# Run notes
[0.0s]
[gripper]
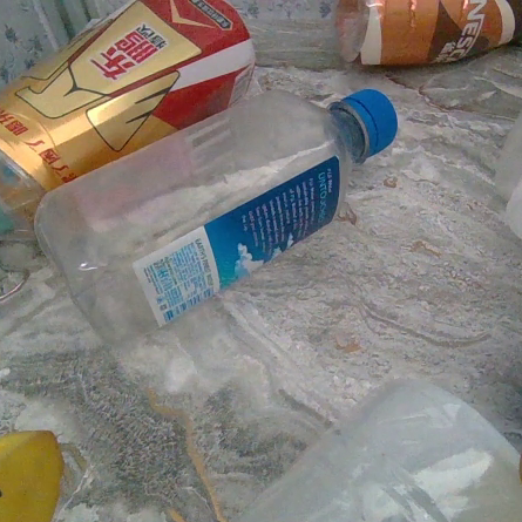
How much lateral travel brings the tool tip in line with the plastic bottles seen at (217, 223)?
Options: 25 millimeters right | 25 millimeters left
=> 25 millimeters left
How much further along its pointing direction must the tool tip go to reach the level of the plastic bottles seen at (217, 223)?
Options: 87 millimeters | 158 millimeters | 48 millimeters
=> 87 millimeters
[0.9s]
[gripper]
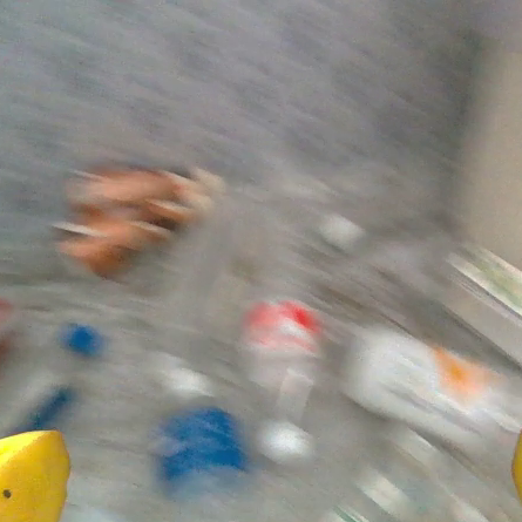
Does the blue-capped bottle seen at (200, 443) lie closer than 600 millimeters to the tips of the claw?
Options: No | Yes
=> Yes
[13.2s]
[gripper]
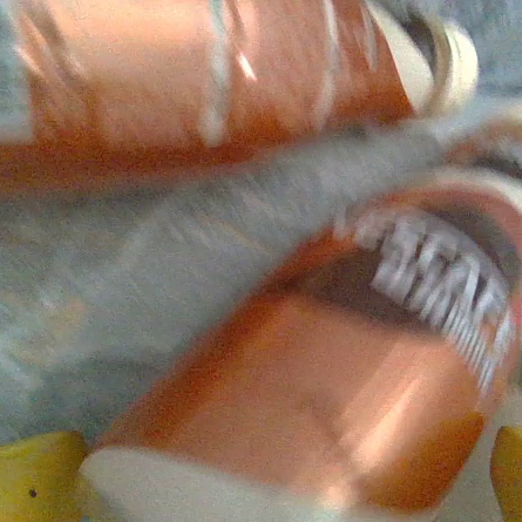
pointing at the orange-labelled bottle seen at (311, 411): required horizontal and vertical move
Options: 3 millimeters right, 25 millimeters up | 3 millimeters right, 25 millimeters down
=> 3 millimeters right, 25 millimeters up
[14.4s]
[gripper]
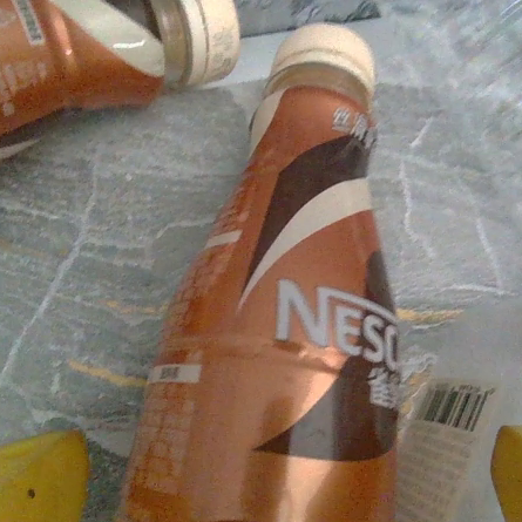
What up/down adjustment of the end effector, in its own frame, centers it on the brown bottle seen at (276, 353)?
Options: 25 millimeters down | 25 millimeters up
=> 25 millimeters up
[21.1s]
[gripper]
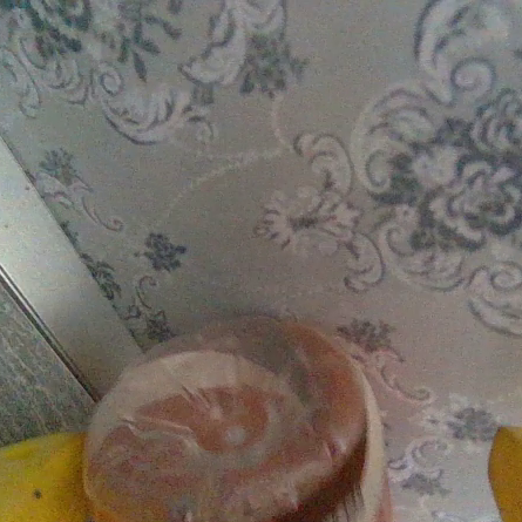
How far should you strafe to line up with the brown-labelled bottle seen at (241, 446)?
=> 8 millimeters left
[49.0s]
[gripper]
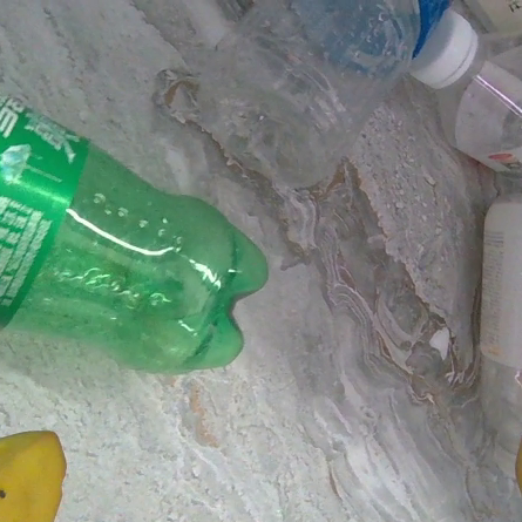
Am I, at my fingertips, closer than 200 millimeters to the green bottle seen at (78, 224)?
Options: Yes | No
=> Yes
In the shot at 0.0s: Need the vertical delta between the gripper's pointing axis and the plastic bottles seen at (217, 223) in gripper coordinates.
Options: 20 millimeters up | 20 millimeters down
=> 20 millimeters up
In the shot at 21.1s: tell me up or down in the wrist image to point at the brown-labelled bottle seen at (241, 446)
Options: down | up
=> up
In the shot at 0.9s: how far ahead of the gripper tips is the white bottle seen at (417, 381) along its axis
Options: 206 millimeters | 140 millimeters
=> 206 millimeters
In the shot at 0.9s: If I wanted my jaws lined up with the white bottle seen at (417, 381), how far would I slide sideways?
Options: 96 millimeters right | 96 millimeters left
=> 96 millimeters right
